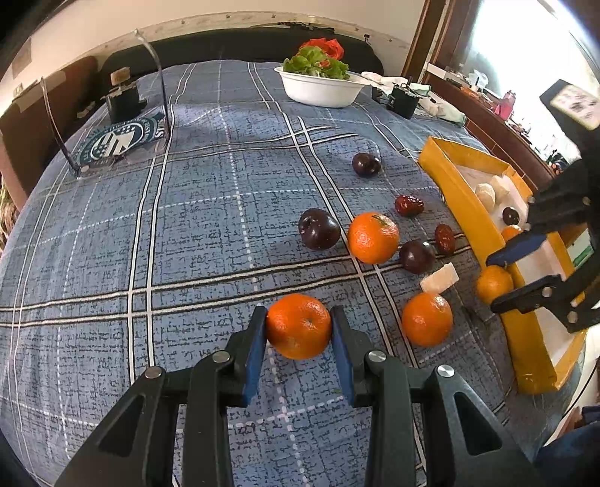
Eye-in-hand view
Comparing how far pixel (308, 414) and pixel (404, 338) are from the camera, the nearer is pixel (308, 414).
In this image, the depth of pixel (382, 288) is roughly 15 cm.
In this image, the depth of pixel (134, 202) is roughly 16 cm.
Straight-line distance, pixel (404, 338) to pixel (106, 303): 20 cm.
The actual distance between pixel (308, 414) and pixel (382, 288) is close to 10 cm.
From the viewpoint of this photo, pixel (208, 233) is 16 cm away.
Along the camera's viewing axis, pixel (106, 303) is 11 cm out.
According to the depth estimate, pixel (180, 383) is 6 cm from the camera.
